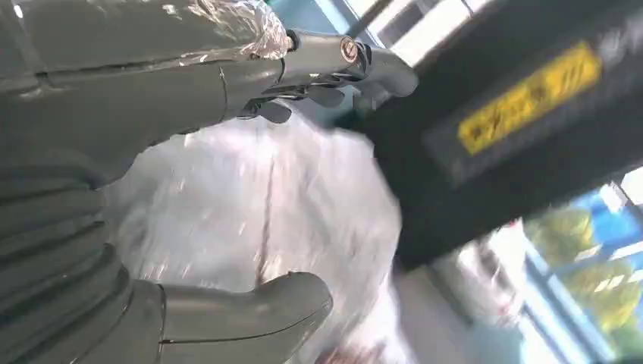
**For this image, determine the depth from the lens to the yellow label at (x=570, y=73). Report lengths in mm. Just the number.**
224

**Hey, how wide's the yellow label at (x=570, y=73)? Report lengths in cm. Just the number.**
2.8

